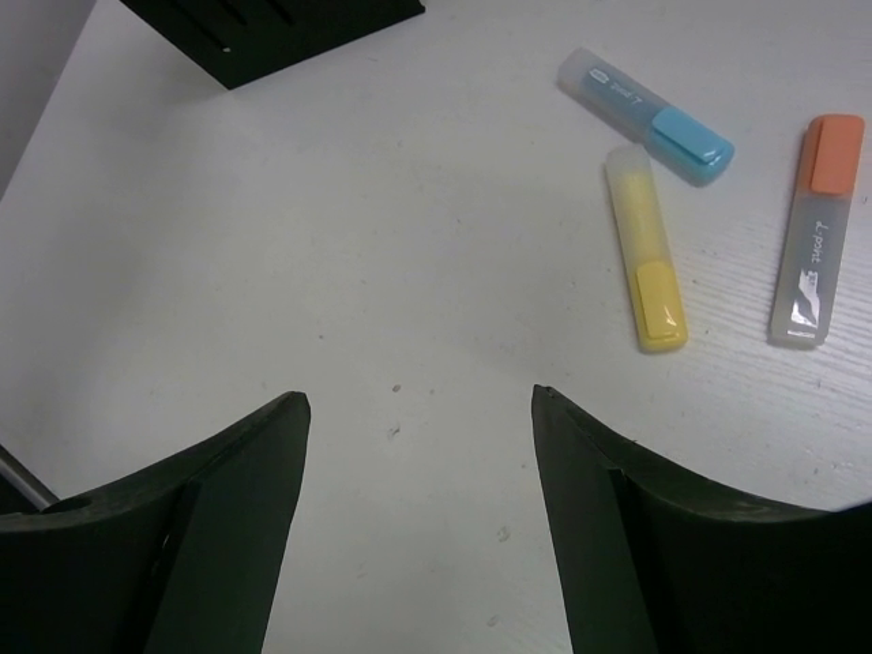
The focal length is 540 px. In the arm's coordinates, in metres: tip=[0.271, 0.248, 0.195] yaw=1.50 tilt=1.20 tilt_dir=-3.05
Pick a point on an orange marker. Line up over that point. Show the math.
Orange marker: pixel (816, 232)
Going straight down, the gripper lands at: (548, 446)
Error right in the picture ≈ 0.142 m
Error up in the picture ≈ 0.093 m
Picture right, in the arm's axes = (cos(yaw), sin(yaw)) = (cos(1.50), sin(1.50)) = (0.071, 0.997)
Picture up, in the arm's axes = (-sin(yaw), cos(yaw)) = (-0.997, 0.071)
Move = error right × picture right + error up × picture up = 0.142 × (0.071, 0.997) + 0.093 × (-0.997, 0.071) = (-0.083, 0.148) m
Goal = tip + move = (0.271, 0.248) + (-0.083, 0.148) = (0.188, 0.396) m
Length of the move = √((-0.083)² + 0.148²) = 0.170 m
Lined up before moving (within 0.02 m)? 0.170 ≥ 0.02, so no
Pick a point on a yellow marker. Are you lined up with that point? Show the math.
Yellow marker: pixel (643, 251)
Going straight down, the gripper lands at: (548, 446)
Error right in the picture ≈ 0.062 m
Error up in the picture ≈ 0.098 m
Picture right, in the arm's axes = (cos(yaw), sin(yaw)) = (cos(1.50), sin(1.50)) = (0.071, 0.997)
Picture up, in the arm's axes = (-sin(yaw), cos(yaw)) = (-0.997, 0.071)
Move = error right × picture right + error up × picture up = 0.062 × (0.071, 0.997) + 0.098 × (-0.997, 0.071) = (-0.093, 0.069) m
Goal = tip + move = (0.271, 0.248) + (-0.093, 0.069) = (0.178, 0.317) m
Length of the move = √((-0.093)² + 0.069²) = 0.116 m
Lined up (within 0.02 m)? 0.116 ≥ 0.02, so no
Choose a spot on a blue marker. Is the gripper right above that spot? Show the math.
Blue marker: pixel (647, 115)
Going straight down, the gripper lands at: (548, 446)
Error right in the picture ≈ 0.075 m
Error up in the picture ≈ 0.177 m
Picture right, in the arm's axes = (cos(yaw), sin(yaw)) = (cos(1.50), sin(1.50)) = (0.071, 0.997)
Picture up, in the arm's axes = (-sin(yaw), cos(yaw)) = (-0.997, 0.071)
Move = error right × picture right + error up × picture up = 0.075 × (0.071, 0.997) + 0.177 × (-0.997, 0.071) = (-0.171, 0.087) m
Goal = tip + move = (0.271, 0.248) + (-0.171, 0.087) = (0.100, 0.335) m
Length of the move = √((-0.171)² + 0.087²) = 0.192 m
Lined up (within 0.02 m)? 0.192 ≥ 0.02, so no
